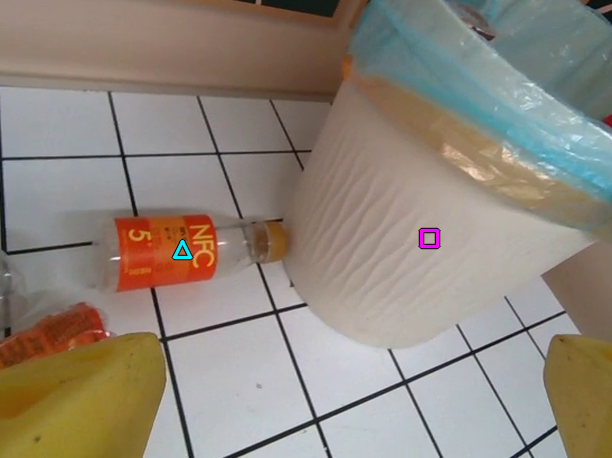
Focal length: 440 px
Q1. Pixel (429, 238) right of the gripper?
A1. yes

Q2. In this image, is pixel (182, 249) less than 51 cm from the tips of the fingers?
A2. yes

